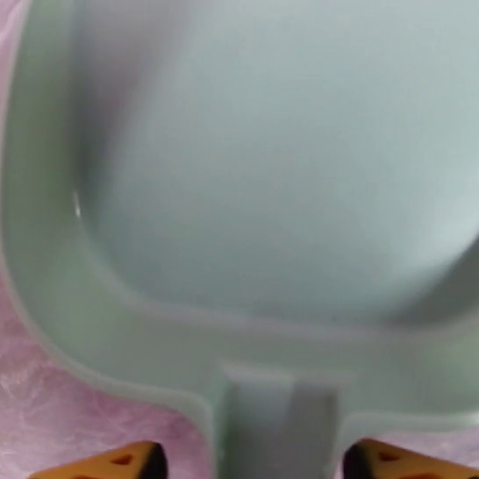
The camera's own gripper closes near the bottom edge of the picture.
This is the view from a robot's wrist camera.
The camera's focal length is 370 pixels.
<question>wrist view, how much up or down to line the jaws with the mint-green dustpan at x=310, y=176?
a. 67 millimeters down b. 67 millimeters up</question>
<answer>b. 67 millimeters up</answer>
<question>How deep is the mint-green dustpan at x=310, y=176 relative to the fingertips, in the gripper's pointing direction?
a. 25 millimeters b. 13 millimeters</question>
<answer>a. 25 millimeters</answer>
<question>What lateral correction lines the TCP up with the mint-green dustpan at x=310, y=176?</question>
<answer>10 millimeters to the right</answer>
